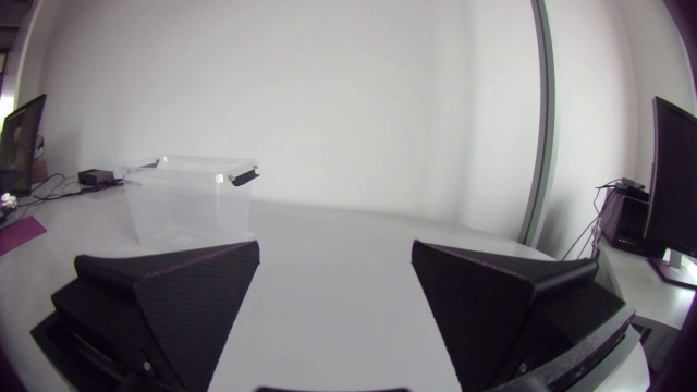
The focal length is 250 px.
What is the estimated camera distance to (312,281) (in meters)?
0.398

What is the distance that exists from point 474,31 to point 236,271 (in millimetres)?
976

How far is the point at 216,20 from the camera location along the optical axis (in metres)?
0.704

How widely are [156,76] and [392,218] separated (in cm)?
108.1

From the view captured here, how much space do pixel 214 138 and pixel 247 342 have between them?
0.738m

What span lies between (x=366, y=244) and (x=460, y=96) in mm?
577

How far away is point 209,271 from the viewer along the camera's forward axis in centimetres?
6.3

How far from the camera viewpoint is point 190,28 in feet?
2.334

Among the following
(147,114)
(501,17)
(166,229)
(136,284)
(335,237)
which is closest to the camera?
(136,284)

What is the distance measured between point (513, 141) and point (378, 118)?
0.521 metres

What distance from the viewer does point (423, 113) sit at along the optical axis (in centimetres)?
74.6

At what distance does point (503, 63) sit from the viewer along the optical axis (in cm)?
68.2

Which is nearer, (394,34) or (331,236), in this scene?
(331,236)

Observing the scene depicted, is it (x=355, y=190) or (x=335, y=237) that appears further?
(x=355, y=190)

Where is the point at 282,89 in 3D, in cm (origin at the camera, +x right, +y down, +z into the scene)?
(-18.2, -30.5, 75.4)

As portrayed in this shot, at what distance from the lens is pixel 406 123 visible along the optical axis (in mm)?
755

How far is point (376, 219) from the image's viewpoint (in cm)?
73.1

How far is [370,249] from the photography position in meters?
0.534

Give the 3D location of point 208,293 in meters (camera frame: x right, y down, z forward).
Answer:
(-0.039, 0.033, 0.061)

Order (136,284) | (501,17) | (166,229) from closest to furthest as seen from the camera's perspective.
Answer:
(136,284) < (166,229) < (501,17)

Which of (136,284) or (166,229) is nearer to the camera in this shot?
(136,284)

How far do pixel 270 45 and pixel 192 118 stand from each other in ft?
1.287

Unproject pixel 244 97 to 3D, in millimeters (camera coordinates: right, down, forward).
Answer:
(-319, -292, 764)
